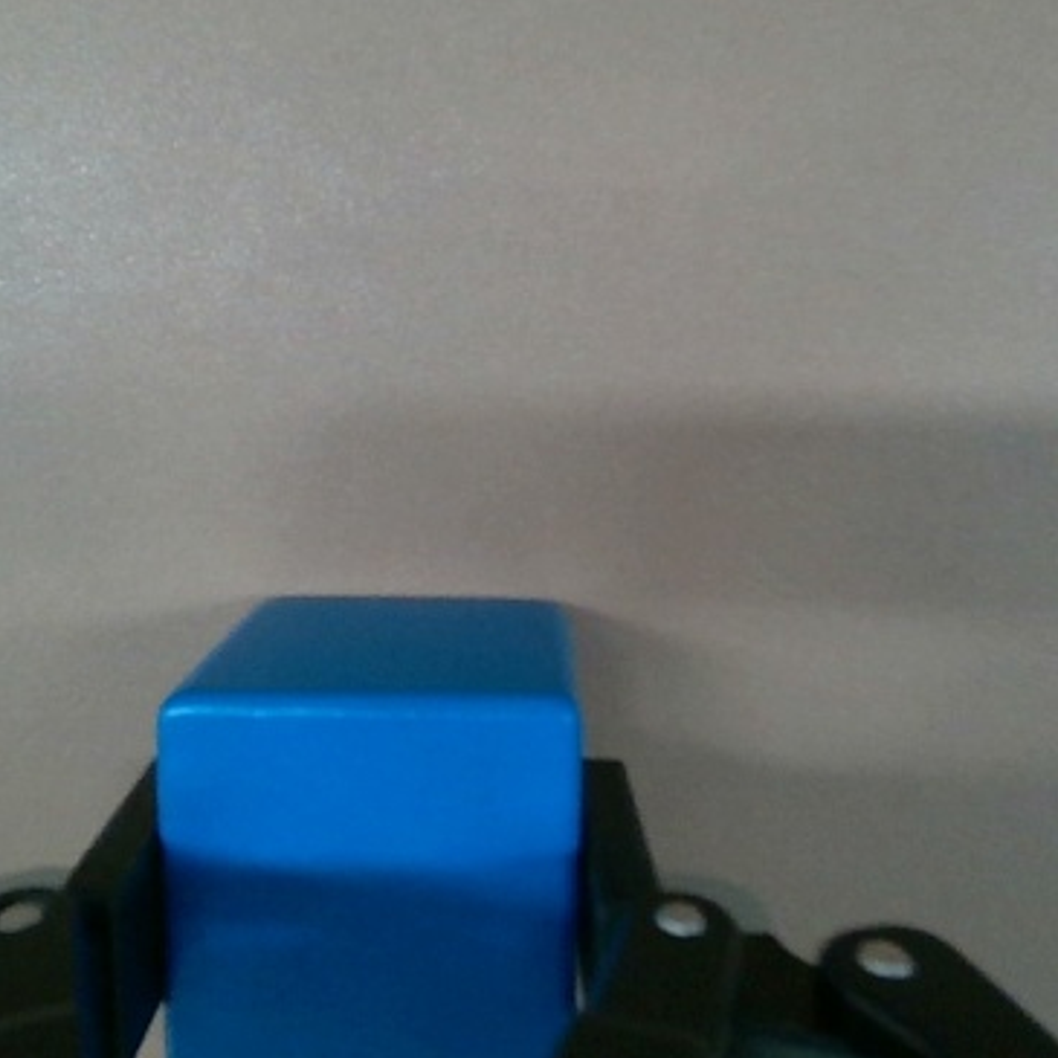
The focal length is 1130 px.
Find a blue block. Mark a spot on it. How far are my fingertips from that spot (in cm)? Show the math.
Where the fingertips would meet: at (394, 821), depth ≈ 16.4 cm
Blue block: at (375, 755), depth ≈ 12.9 cm
Ahead = object depth - fingertip depth = 12.9 - 16.4 = -3.5 cm
Right of the fingertips ≈ 0.0 cm
Down from the fingertips ≈ -2.0 cm
Total distance = √(ahead² + right² + down²) = √((-3.5)² + 0.0² + (-2.0)²) = 4.0 cm
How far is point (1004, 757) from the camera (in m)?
0.170
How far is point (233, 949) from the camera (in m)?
0.131
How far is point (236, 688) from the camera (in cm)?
13.3
